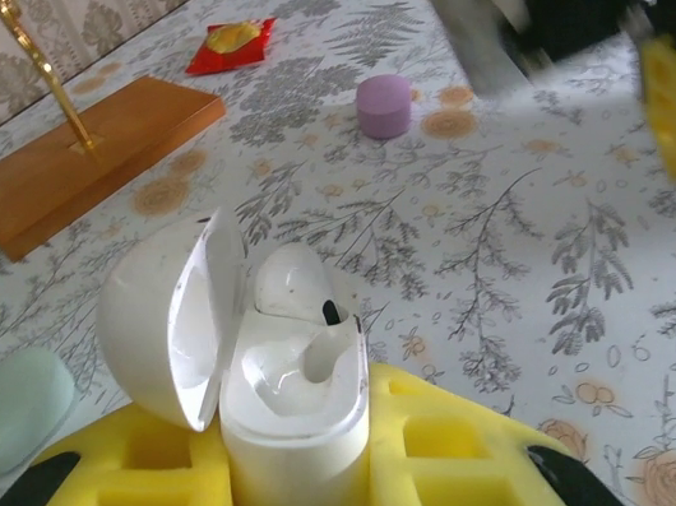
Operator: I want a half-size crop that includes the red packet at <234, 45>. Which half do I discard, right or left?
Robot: Right.
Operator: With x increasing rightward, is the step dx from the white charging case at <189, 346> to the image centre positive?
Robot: Yes.
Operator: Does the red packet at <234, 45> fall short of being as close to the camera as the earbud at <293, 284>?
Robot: Yes.
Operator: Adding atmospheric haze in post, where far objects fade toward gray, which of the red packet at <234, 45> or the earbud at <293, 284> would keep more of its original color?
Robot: The earbud.
